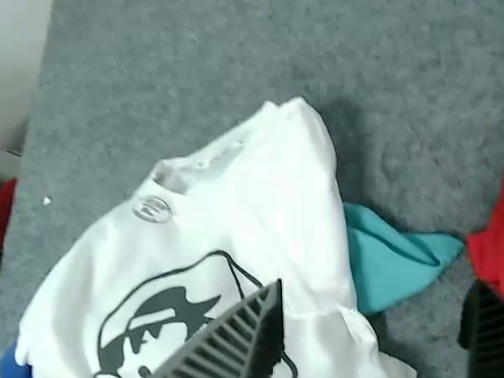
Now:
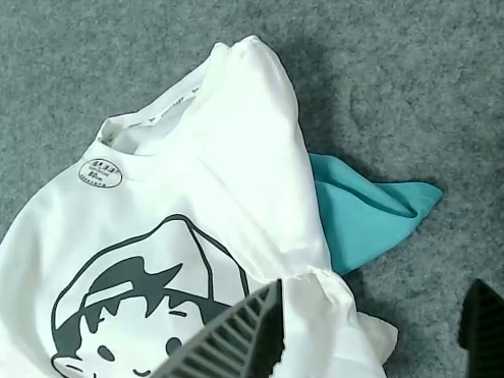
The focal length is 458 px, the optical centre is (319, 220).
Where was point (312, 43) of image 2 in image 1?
[348, 103]
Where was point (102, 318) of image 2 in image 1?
[144, 340]
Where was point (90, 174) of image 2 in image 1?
[142, 210]
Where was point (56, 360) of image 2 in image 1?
[98, 377]
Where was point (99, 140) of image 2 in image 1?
[151, 178]
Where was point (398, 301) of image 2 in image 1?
[418, 344]
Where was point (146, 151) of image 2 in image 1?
[194, 192]
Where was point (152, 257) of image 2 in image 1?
[193, 287]
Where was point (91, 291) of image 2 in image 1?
[136, 315]
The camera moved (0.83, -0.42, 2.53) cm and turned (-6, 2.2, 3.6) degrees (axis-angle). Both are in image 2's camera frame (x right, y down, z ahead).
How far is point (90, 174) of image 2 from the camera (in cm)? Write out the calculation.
Same point in image 1: (142, 210)
Lens distortion: small
With the camera's turn undone = (142, 210) rotated by (6, -2.2, -3.6) degrees = (118, 173)
Disparity in x = 118 - 90 = 28 px
Pixels from centre = 118 - 319 = -201 px
Depth = (focal length * move right - pixels from centre * move ahead) / disparity = (458 * 0.83 - (-201) * 2.53) / 28 = (380.14 - (-508.53)) / 28 = 888.67 / 28 = 31.7 cm
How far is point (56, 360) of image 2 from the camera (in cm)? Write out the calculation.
Same point in image 1: (98, 377)
Lens distortion: small
With the camera's turn undone = (98, 377) rotated by (6, -2.2, -3.6) degrees = (92, 341)
Disparity in x = 92 - 56 = 36 px
Pixels from centre = 92 - 319 = -227 px
Depth = (focal length * move right - pixels from centre * move ahead) / disparity = (458 * 0.83 - (-227) * 2.53) / 36 = (380.14 - (-574.31)) / 36 = 954.45 / 36 = 26.5 cm
